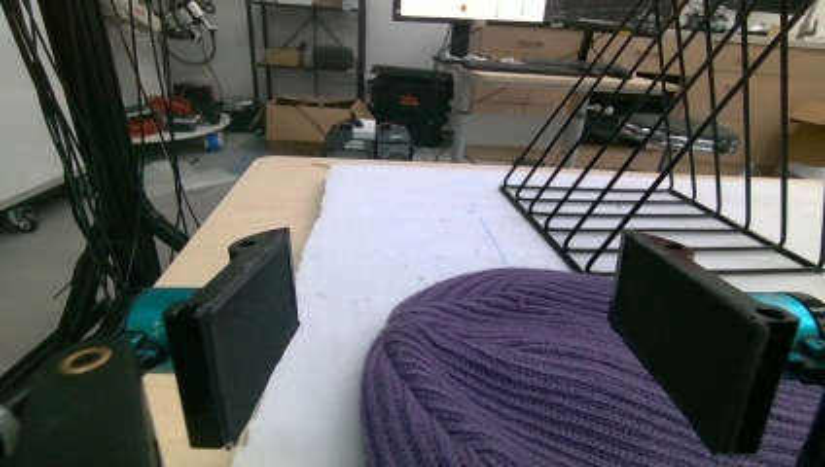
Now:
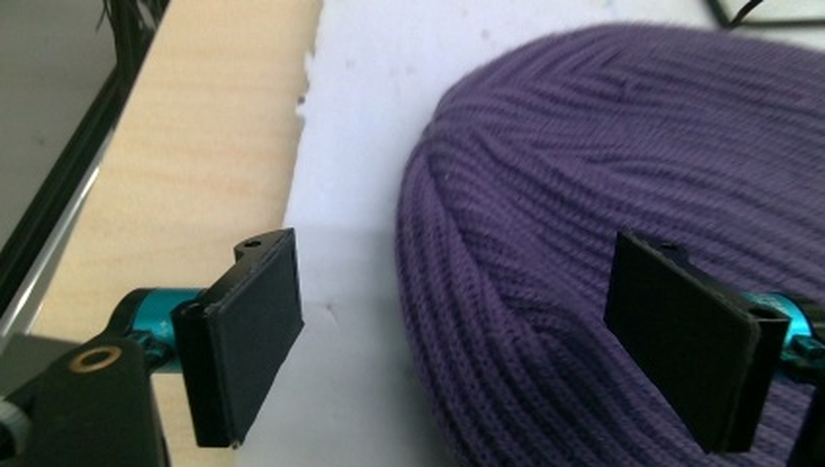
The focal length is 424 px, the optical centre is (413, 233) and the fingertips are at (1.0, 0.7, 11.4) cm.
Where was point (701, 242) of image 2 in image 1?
[588, 393]
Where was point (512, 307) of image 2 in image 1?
[456, 438]
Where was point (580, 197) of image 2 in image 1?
[499, 367]
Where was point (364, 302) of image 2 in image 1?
out of view
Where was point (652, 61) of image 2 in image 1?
[533, 286]
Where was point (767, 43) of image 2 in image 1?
[602, 280]
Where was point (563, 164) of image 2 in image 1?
[483, 347]
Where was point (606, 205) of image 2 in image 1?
[517, 372]
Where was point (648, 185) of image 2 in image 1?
[545, 358]
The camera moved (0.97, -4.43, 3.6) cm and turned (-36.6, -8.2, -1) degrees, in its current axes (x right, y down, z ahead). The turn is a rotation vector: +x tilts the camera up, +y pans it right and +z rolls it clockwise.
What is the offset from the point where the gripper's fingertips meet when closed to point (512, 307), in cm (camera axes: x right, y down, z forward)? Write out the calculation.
Same point in image 1: (456, 438)
Lens distortion: small
Without the rotation = (456, 438) rotated by (36.6, 8.2, 1) degrees = (513, 154)
Shift in y = 154 − 307 = -153 px
Pixels from centre = 154 − 233 = -79 px
Depth = (focal length × move down − pixels from centre × move ahead) ÷ shift = (424 × (-4.43) − (-79) × 3.6) ÷ (-153) = (-1878.32 − (-284.4)) ÷ (-153) = -1593.92 ÷ (-153) = 10.4 cm
Right of the camera = (x − centre x) × depth ÷ focal length = (512 − 413) × 10.4 ÷ 424 = 2.4 cm
Down from the camera = (y − centre y) × depth ÷ focal length = (307 − 233) × 10.4 ÷ 424 = 1.8 cm
From the fingertips = (right, down, depth) − fingertips = (2.4, 1.8, 10.4) − (1.0, 0.7, 11.4) = (1.4, 1.1, -1.0) cm
Between the fingers? yes
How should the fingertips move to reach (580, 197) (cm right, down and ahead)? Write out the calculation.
Same point in image 1: (499, 367)
Lens distortion: small
Without the rotation = (499, 367) rotated by (36.6, 8.2, 1) degrees = (567, 88)
Shift in y = 88 − 197 = -109 px
Pixels from centre = 88 − 233 = -145 px
Depth = (focal length × move down − pixels from centre × move ahead) ÷ shift = (424 × (-4.43) − (-145) × 3.6) ÷ (-109) = (-1878.32 − (-522)) ÷ (-109) = -1356.32 ÷ (-109) = 12.4 cm
Right of the camera = (x − centre x) × depth ÷ focal length = (580 − 413) × 12.4 ÷ 424 = 4.9 cm
Down from the camera = (y − centre y) × depth ÷ focal length = (197 − 233) × 12.4 ÷ 424 = -1.1 cm
From the fingertips = (right, down, depth) − fingertips = (4.9, -1.1, 12.4) − (1.0, 0.7, 11.4) = (3.9, -1.8, 1.0) cm
Between the fingers? no
